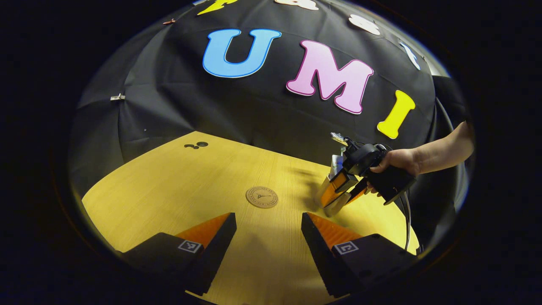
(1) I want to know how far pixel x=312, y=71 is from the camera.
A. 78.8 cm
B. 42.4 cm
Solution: B
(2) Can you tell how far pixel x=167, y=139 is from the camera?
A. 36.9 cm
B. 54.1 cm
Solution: B
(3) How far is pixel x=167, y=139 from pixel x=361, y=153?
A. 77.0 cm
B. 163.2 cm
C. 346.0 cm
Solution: A
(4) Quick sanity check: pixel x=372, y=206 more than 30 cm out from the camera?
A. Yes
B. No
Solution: A
